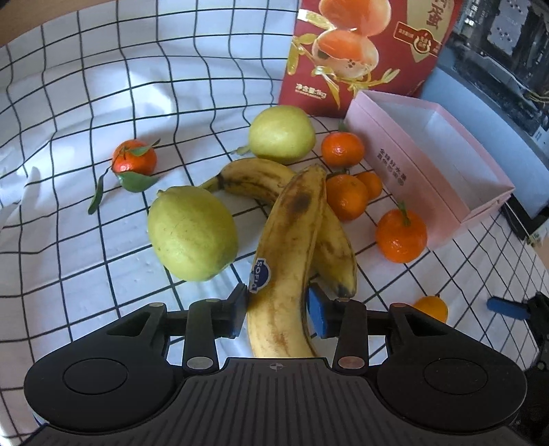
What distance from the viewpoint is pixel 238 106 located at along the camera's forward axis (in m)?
0.289

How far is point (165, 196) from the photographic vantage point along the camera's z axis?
0.500 ft

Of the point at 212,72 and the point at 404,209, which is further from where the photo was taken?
the point at 212,72

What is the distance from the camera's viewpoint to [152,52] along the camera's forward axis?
213 mm

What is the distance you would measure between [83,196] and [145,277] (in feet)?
0.377

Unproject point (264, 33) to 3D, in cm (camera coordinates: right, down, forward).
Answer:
(-1.5, -26.3, 27.7)

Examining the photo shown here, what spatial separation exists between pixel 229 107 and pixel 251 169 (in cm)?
12.0

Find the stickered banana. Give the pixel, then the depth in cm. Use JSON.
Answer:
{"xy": [292, 254], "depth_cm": 14.5}

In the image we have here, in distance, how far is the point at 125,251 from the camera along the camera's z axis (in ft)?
0.591

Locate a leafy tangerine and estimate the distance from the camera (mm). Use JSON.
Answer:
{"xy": [134, 157], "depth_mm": 196}

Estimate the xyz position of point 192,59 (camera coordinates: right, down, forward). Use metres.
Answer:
(-0.095, -0.192, 0.239)

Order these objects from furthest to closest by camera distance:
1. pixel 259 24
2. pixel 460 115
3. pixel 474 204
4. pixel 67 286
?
pixel 460 115
pixel 474 204
pixel 259 24
pixel 67 286

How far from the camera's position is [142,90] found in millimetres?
209

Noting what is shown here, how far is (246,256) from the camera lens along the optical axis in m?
0.199

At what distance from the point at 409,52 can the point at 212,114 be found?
27.9cm

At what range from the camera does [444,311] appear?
164 mm

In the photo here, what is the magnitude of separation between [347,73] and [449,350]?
322mm

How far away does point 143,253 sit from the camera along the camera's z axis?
0.600 ft

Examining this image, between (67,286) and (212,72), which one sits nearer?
(67,286)
